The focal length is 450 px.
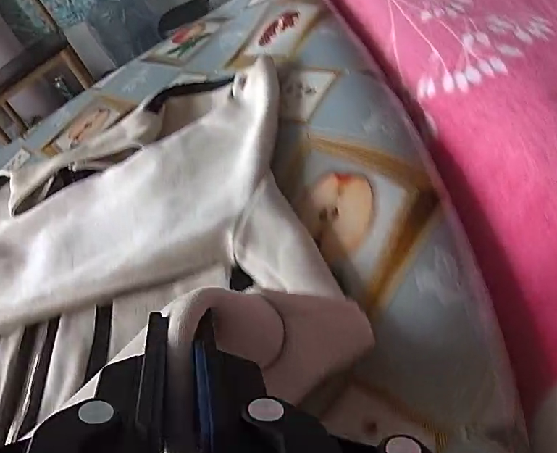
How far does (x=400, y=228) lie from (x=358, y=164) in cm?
6.4

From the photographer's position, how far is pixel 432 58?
0.345 m

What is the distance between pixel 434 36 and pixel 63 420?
15.55 inches

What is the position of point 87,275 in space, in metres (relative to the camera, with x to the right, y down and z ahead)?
(-0.150, 0.039, 0.328)

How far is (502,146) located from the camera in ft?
0.863

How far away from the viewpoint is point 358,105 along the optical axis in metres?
0.338

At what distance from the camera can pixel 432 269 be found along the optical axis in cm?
23.5

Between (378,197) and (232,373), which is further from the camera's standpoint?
(378,197)

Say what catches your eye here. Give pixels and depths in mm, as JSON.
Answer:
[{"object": "jacket", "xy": [107, 245], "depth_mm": 339}]

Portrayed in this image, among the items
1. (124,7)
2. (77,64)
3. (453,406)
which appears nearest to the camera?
(453,406)

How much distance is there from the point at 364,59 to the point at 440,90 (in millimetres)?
91

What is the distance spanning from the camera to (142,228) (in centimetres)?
33.2

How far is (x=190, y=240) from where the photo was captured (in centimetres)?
30.5

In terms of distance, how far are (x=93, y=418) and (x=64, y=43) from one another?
1.509 metres

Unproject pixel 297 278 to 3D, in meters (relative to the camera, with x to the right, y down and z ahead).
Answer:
(0.011, 0.029, 0.251)

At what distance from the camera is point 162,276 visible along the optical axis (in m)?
0.299

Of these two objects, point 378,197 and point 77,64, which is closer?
point 378,197

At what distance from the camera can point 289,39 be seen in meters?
0.451
